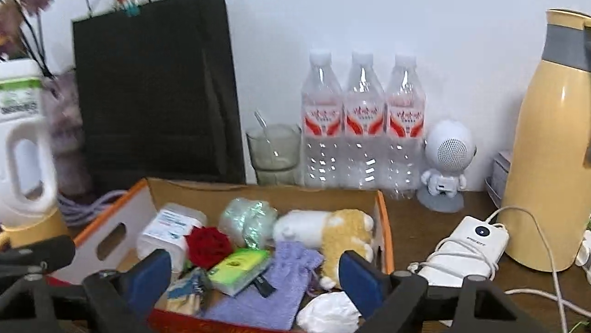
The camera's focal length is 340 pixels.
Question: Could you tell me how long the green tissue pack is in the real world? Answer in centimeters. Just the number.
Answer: 7.2

